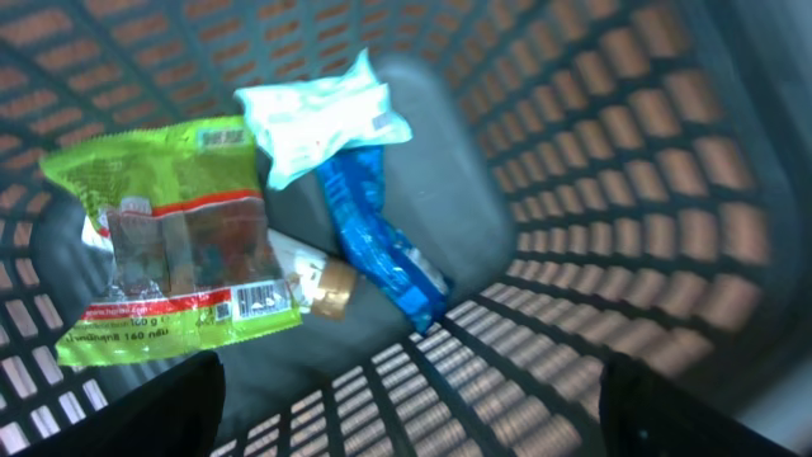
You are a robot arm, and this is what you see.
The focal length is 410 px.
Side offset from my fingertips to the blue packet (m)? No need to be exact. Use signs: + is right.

-0.02

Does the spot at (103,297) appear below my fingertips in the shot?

no

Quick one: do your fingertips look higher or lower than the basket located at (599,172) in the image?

lower

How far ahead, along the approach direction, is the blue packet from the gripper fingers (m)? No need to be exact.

0.21

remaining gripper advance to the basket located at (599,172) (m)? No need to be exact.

0.18

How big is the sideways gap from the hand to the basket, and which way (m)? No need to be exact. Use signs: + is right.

0.12

